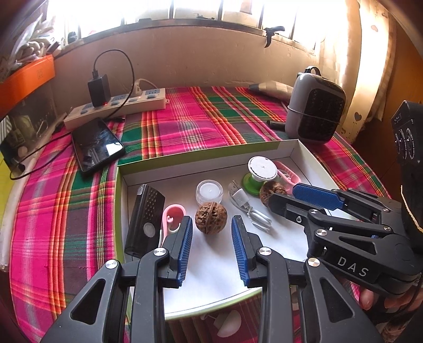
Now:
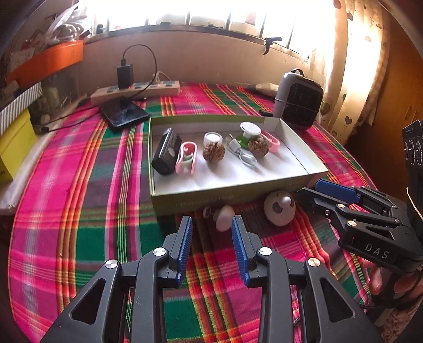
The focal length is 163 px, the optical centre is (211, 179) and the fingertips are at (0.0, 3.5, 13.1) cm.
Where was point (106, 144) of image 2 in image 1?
[76, 199]
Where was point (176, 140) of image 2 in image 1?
[155, 203]
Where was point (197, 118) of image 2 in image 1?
[187, 157]
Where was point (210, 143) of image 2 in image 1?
[206, 208]
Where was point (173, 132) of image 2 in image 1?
[150, 191]
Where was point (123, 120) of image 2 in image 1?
[93, 159]
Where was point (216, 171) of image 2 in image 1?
[217, 246]
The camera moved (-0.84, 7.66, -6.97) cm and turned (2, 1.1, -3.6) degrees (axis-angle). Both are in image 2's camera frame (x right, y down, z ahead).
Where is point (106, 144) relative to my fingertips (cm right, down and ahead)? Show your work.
Same point in image 1: (76, 199)
Lens distortion: too large to triangulate
Depth by eye: about 21.9 cm
Right of the camera: about -16.9 cm
Down from the camera: about -5.6 cm
Offset = (right, down, depth) - fingertips = (-16.9, -5.6, 21.9) - (0.0, 3.5, 13.1) = (-16.9, -9.1, 8.8) cm
Between the fingers? no
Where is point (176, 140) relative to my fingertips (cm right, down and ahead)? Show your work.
Same point in image 1: (155, 203)
Lens distortion: small
Without the rotation = (155, 203) rotated by (-2, -1.1, 3.6) degrees = (150, 205)
Shift in y = 205 - 140 = 65 px
Pixels from centre = 205 - 179 = 26 px
Depth = (focal length * move down - pixels from centre * move ahead) / shift = (163 * 7.66 - 26 * (-6.97)) / 65 = (1248.58 - (-181.22)) / 65 = 1429.8 / 65 = 22.0 cm
Right of the camera: about -5.0 cm
Down from the camera: about -5.5 cm
Offset = (right, down, depth) - fingertips = (-5.0, -5.5, 22.0) - (0.0, 3.5, 13.1) = (-5.0, -9.0, 8.9) cm
Between the fingers? no
